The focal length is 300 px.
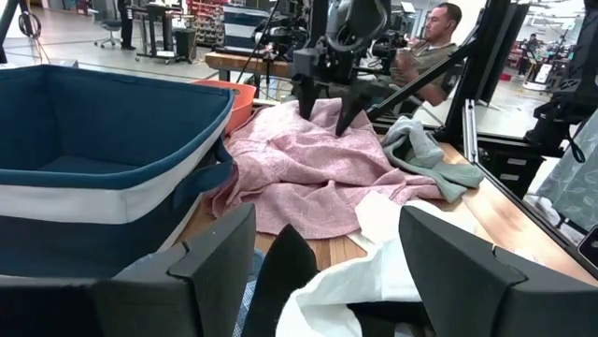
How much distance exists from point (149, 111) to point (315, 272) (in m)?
0.372

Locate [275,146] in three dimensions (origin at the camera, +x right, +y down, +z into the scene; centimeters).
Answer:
(-4.2, -4.1, 48.6)

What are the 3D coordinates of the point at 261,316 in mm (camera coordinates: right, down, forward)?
(-22, 78, 163)

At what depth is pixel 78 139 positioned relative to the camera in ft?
1.491

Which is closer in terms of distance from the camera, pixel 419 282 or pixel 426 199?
pixel 419 282

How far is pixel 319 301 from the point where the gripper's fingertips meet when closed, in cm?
7.0

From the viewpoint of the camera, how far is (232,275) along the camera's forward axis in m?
0.081

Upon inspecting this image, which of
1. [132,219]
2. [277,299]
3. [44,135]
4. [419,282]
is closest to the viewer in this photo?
[419,282]

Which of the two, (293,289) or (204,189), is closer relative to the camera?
(293,289)

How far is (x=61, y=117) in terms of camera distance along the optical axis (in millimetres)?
442

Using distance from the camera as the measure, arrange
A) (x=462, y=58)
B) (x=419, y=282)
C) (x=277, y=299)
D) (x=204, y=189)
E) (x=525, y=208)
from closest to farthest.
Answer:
1. (x=419, y=282)
2. (x=277, y=299)
3. (x=204, y=189)
4. (x=525, y=208)
5. (x=462, y=58)

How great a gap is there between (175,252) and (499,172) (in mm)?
923

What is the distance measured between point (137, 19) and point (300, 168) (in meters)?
4.165

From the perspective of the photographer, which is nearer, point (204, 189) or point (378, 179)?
point (204, 189)

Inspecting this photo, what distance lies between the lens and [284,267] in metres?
0.186

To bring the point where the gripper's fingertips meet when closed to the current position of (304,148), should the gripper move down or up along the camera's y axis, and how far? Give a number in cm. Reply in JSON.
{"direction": "up", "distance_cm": 5.5}

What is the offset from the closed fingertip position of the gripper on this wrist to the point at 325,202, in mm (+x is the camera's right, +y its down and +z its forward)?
(23, 23, 306)

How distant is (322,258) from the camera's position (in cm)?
33.6

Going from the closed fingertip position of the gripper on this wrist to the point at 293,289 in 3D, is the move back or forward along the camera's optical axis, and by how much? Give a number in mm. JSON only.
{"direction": "forward", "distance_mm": 68}

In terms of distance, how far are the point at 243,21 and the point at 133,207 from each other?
2164 mm

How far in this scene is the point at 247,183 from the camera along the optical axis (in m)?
0.394

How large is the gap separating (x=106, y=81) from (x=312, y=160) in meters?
0.318

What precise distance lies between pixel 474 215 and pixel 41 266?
51.5cm

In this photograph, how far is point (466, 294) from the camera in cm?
7.1

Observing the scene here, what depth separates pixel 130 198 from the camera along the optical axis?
19.7 cm

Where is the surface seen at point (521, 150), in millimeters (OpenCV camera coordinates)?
(565, -56, 767)

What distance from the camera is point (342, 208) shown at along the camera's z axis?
0.415 meters
